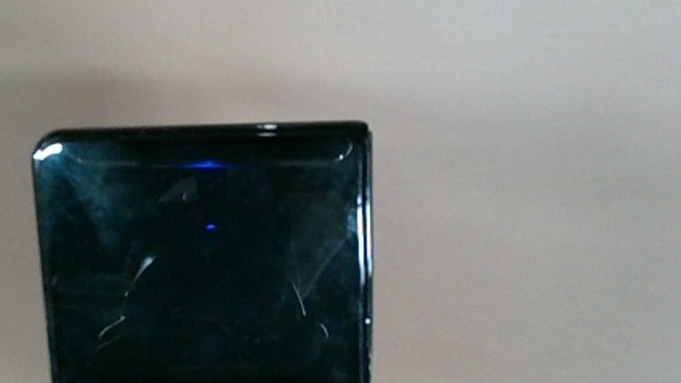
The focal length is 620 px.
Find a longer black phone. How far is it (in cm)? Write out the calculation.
Position in the image: (205, 250)
Endpoints: (53, 370), (367, 365)
Span in the image = sqrt((367 - 53)^2 + (370 - 365)^2) = 314 px
Actual span ≈ 6.9 cm
Distance = focal length * actual span / span in the image = 620 * 6.9 / 314 = 13.6 cm
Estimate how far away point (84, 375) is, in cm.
13.6
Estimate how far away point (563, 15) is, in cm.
22.8
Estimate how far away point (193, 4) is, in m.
0.20
